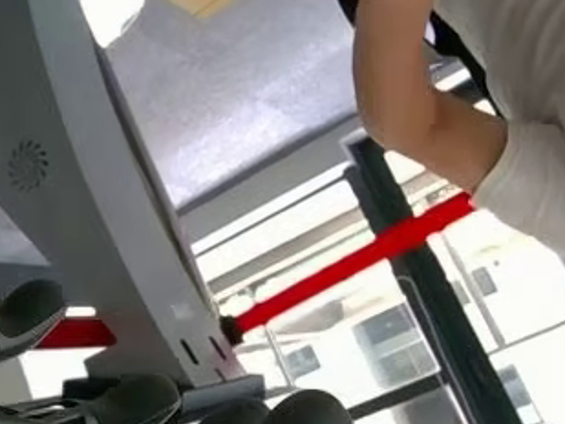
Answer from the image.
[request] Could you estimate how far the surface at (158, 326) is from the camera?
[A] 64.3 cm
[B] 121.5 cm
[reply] [B] 121.5 cm
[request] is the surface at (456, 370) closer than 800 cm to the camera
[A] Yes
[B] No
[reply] [A] Yes
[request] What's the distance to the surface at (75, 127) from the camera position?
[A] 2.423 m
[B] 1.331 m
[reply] [B] 1.331 m
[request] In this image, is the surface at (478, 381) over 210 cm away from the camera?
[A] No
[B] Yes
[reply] [B] Yes
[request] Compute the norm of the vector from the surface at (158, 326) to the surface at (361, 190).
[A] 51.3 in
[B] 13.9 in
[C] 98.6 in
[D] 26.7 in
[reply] [C] 98.6 in
